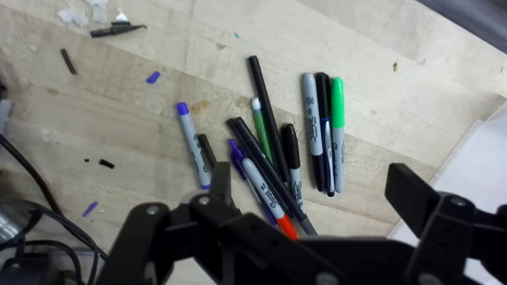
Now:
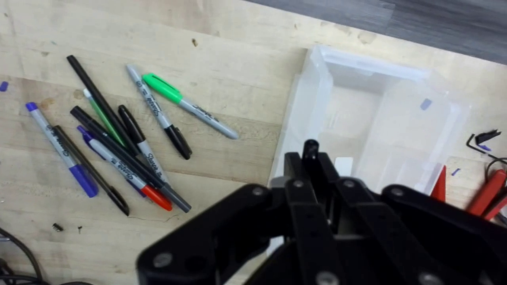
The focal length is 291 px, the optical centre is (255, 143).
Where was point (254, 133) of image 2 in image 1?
hidden
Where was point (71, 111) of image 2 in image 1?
[228, 122]
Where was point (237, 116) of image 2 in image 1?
[400, 153]
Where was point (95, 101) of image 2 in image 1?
[262, 115]
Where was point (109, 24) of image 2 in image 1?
[311, 26]
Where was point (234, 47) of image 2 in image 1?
[432, 79]
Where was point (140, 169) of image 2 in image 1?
[286, 197]
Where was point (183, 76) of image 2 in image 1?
[365, 102]
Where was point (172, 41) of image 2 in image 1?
[372, 61]
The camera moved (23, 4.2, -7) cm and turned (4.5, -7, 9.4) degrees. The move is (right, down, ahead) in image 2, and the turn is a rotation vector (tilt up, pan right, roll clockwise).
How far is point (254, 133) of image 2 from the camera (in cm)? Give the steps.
Same point in image 1: hidden, so can't triangulate
Estimated depth ≈ 38.9 cm
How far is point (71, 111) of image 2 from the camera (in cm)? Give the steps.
Same point in image 1: (228, 122)
Lens distortion: small
With the camera's turn undone = (228, 122) rotated by (-4.5, 7, -9.4) degrees = (262, 147)
Disparity in x = 262 - 71 = 191 px
Pixels from centre = 262 - 255 = 7 px
Depth = (focal length * move right - pixels from centre * move ahead) / disparity = (291 * 23 - 7 * (-7)) / 191 = (6693 - (-49)) / 191 = 6742 / 191 = 35.3 cm
